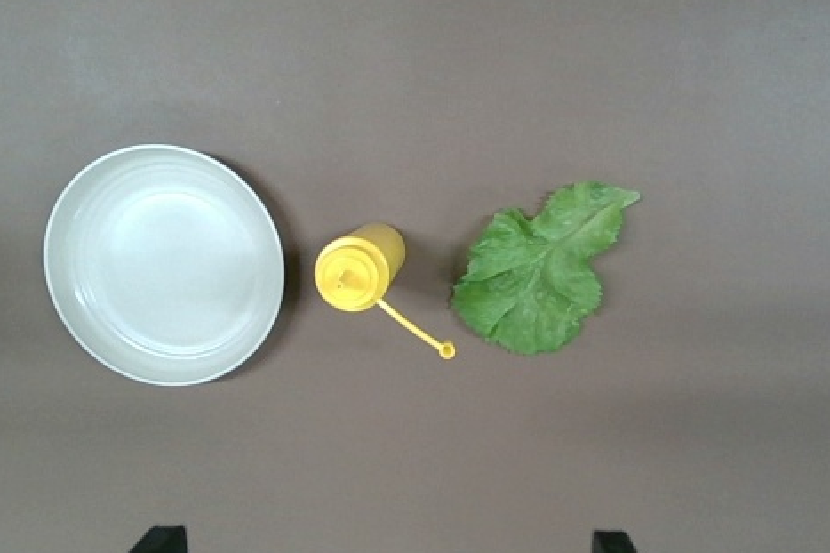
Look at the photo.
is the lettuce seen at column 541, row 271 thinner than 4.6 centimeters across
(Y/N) N
